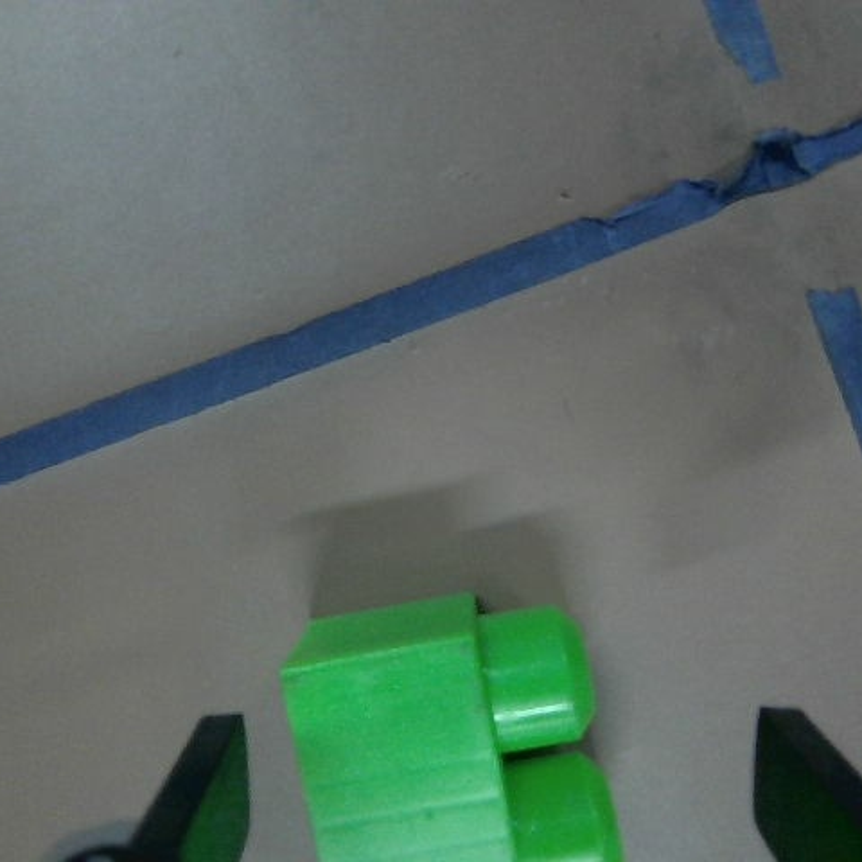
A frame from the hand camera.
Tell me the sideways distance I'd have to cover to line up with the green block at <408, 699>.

Left: 0.7 in.

